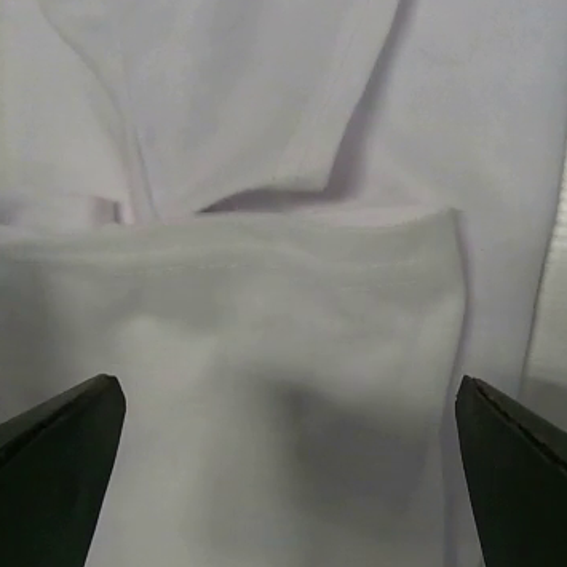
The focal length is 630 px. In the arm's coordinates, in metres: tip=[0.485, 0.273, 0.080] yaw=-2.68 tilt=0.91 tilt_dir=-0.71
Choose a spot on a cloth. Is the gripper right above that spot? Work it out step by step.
Cloth: at (267, 561)
Going straight down, the gripper lands at: (380, 364)
Offset right in the image ≈ -0.044 m
Offset up in the image ≈ -0.077 m
Image right, in the arm's axes = (cos(yaw), sin(yaw)) = (cos(-2.68), sin(-2.68)) = (-0.895, -0.445)
Image up, in the arm's axes = (-sin(yaw), cos(yaw)) = (0.445, -0.895)
Move = offset right × image right + offset up × image up = -0.044 × (-0.895, -0.445) + (-0.077) × (0.445, -0.895) = (0.005, 0.088) m
Goal = tip + move = (0.485, 0.273) + (0.005, 0.088) = (0.490, 0.361) m
Distance to move = √(0.005² + 0.088²) = 0.088 m
Lined up (within 0.02 m)? 0.088 ≥ 0.02, so no
